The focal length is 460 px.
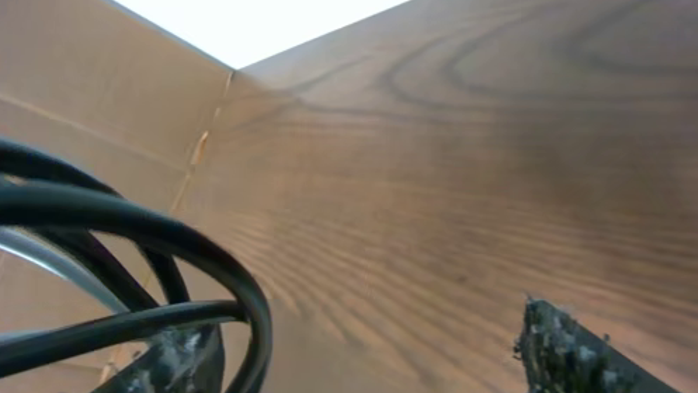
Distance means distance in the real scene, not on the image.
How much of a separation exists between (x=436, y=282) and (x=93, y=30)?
74.4 centimetres

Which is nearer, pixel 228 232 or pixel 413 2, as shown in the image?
pixel 413 2

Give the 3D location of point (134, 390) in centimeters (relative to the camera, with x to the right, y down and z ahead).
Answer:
(-3.0, 2.8, 6.5)

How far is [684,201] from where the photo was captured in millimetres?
221

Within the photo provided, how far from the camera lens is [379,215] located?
39.9 cm

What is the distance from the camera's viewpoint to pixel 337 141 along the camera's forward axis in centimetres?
50.1

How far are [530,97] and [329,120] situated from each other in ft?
0.859

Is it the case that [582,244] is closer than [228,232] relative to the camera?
Yes

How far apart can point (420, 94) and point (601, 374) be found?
0.372m

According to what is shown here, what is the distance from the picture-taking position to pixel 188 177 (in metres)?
0.870

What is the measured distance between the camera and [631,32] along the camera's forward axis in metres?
0.275

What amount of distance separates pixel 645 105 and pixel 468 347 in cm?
17.7

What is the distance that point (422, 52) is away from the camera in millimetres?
437

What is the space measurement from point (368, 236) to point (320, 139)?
171 millimetres

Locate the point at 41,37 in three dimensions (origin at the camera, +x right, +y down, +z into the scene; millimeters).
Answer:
(-491, -255, 728)

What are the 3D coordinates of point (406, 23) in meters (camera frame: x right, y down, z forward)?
(0.061, -0.183, 0.476)

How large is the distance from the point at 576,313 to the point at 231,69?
31.84 inches

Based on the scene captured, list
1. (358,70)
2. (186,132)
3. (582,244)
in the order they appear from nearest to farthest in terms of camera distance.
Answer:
(582,244), (358,70), (186,132)

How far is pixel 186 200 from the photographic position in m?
0.835

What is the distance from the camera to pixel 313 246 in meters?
0.460

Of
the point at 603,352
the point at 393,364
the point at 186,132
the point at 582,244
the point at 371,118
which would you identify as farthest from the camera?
the point at 186,132

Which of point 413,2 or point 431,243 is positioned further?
point 413,2

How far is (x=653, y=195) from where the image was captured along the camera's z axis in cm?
23.4
